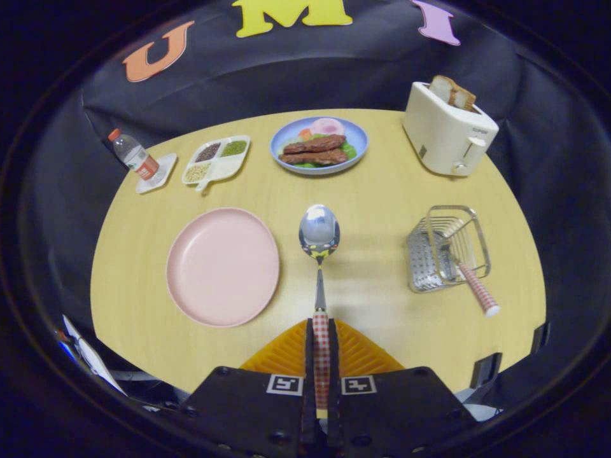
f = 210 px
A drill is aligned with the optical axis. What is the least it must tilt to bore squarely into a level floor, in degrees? 26°
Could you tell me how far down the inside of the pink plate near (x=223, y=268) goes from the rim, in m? 0.023 m
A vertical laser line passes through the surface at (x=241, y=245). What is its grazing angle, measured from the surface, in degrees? 85°
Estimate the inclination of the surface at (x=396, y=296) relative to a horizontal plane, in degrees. 0°
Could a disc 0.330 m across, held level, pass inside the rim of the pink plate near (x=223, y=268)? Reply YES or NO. NO
